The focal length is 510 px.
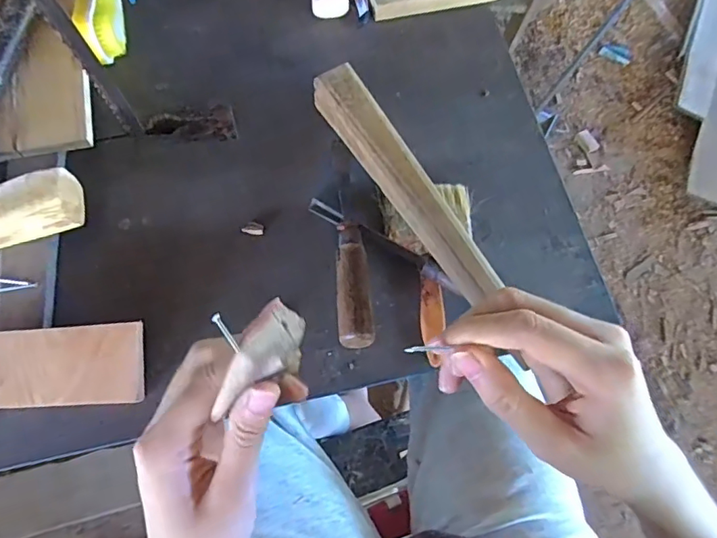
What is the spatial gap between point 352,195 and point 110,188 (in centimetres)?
25.6

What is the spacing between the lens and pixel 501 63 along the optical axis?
626 mm

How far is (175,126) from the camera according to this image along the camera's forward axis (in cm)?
56.7

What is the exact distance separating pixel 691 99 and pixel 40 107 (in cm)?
174.0

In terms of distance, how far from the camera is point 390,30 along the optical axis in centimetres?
63.1

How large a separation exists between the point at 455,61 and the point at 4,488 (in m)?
1.192

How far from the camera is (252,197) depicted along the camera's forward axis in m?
0.545

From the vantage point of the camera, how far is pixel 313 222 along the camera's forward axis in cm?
53.2

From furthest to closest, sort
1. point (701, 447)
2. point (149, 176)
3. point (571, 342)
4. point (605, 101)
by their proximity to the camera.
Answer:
point (605, 101) > point (701, 447) > point (149, 176) > point (571, 342)

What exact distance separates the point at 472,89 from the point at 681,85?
4.568ft

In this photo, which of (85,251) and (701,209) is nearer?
(85,251)

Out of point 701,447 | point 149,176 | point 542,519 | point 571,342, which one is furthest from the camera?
point 701,447

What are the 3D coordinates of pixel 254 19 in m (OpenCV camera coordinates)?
(-0.128, -0.305, 0.624)

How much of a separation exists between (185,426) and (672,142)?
5.690ft

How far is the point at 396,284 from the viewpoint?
0.516 m

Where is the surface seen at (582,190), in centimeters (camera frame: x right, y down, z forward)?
(64.4, -22.8, 149.3)

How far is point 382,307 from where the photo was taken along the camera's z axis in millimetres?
512

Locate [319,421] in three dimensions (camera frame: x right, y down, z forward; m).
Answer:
(-0.058, 0.226, 0.758)

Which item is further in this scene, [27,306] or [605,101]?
[605,101]

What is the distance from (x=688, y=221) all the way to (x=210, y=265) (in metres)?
1.467

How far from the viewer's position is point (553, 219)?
1.859 feet

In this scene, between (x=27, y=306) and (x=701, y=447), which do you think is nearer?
(x=27, y=306)

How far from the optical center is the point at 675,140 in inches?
61.45
